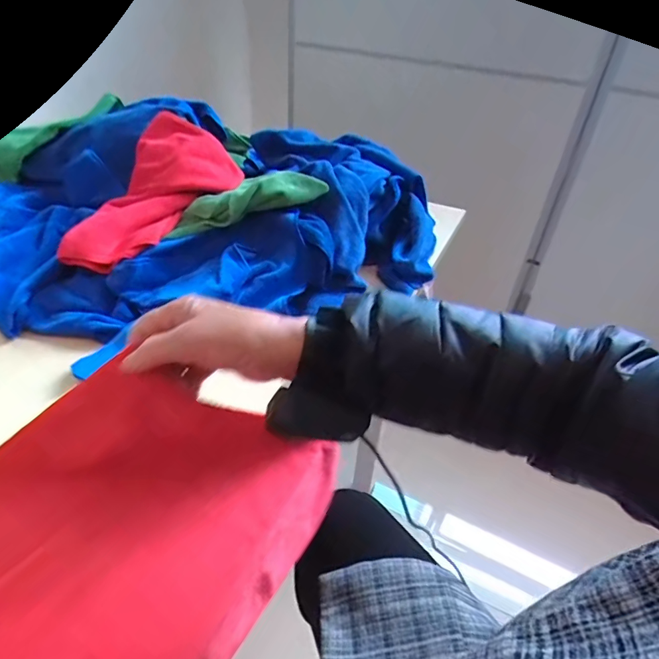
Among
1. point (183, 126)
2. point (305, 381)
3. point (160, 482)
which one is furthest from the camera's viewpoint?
point (183, 126)

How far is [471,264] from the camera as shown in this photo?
2.424 feet

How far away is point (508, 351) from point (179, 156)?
61.0 centimetres

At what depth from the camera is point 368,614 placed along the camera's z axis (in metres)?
0.488

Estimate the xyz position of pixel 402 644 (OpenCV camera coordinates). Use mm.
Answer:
(73, 314, 457)

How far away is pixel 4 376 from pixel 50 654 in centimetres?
51.0

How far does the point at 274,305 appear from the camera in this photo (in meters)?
0.601

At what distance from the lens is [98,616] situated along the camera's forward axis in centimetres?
35.9

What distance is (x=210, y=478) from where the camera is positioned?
0.427 meters

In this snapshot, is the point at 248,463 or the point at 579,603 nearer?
the point at 579,603

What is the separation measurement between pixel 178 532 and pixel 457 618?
11.50 inches

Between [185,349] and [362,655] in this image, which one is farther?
[362,655]

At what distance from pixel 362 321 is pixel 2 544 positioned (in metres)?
0.346

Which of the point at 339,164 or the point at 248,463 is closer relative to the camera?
the point at 248,463

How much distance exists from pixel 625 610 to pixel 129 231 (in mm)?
680

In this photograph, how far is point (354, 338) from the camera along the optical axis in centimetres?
30.8

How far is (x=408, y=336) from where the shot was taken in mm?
310

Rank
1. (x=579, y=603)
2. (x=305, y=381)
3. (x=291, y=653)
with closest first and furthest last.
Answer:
(x=579, y=603) < (x=305, y=381) < (x=291, y=653)

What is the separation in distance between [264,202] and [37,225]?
377 mm

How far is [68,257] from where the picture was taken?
62.8 cm

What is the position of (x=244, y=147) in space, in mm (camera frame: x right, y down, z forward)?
(-179, -386, 973)

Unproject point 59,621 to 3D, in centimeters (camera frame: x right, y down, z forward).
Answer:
(-20.5, 22.2, 34.8)

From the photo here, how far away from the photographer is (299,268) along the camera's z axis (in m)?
0.654
